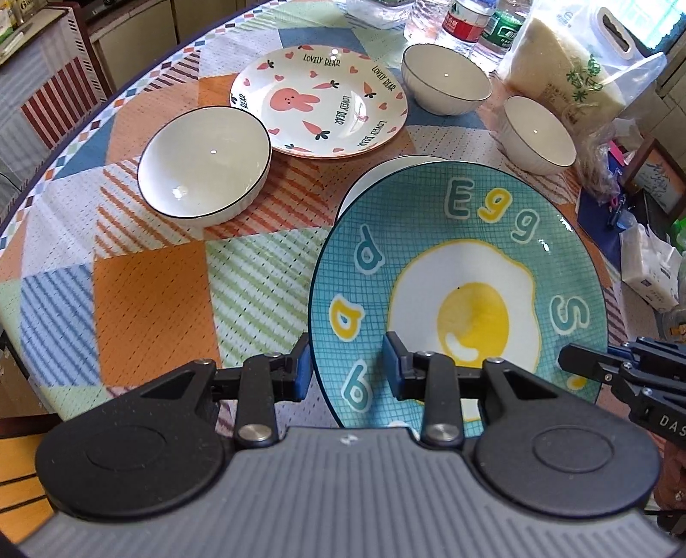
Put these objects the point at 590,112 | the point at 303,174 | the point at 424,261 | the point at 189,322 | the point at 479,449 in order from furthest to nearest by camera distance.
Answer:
the point at 590,112
the point at 303,174
the point at 189,322
the point at 424,261
the point at 479,449

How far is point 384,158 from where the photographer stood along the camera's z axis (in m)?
0.340

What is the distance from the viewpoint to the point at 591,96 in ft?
1.095

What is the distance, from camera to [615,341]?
0.309 meters

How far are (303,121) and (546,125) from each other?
333mm

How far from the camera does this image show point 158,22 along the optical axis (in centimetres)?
77.8

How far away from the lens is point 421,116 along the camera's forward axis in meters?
0.375

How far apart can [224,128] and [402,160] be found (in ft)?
0.574

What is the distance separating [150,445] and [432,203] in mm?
179

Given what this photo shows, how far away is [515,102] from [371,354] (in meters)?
0.387

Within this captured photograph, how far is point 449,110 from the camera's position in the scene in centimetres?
34.2

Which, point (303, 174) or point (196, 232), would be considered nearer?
point (196, 232)

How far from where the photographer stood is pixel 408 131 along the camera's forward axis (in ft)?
1.184

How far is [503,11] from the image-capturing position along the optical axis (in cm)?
33.0

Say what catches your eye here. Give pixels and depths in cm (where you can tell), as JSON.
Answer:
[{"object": "tissue pack", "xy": [648, 275]}, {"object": "teal plate", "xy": [463, 301], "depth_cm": 17.9}, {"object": "bunny plate", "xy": [320, 101], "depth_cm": 34.7}]

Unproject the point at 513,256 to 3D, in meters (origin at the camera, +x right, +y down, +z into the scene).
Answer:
(0.110, -0.006, 0.189)

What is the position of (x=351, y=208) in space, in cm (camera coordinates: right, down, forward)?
(0.3, -2.9, 16.3)

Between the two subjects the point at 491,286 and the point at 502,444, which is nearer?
the point at 502,444
